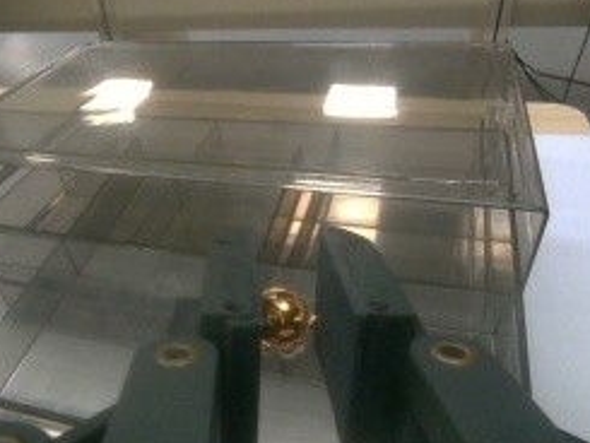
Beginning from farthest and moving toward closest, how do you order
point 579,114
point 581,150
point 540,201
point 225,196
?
point 579,114 > point 581,150 > point 225,196 > point 540,201

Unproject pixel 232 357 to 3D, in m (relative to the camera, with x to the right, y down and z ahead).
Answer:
(-0.009, 0.019, 0.074)

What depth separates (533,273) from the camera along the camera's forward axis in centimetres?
29.0

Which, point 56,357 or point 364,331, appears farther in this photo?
point 56,357

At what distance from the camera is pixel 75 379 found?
0.773 ft

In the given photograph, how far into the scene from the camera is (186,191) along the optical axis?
0.186m

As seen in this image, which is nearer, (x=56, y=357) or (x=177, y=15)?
(x=56, y=357)

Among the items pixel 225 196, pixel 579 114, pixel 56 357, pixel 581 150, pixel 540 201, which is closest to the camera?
pixel 540 201

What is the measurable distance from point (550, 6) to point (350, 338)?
155.8 centimetres

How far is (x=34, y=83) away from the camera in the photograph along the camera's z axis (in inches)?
10.04

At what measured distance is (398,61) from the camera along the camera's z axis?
10.35 inches

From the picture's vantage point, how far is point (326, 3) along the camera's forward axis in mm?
1448

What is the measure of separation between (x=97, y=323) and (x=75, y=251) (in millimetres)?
45

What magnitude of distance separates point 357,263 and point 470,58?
0.200 metres

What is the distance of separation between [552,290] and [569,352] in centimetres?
4.1

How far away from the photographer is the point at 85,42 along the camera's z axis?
5.304 feet

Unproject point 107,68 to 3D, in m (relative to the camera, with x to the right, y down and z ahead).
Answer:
(-0.102, -0.083, 0.276)

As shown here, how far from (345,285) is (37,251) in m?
0.184

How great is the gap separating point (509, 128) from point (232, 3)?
1430 millimetres

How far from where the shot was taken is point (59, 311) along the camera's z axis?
245mm

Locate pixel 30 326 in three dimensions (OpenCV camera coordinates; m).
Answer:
(-0.139, 0.055, 0.261)

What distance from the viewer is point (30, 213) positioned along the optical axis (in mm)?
210

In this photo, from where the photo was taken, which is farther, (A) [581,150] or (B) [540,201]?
(A) [581,150]
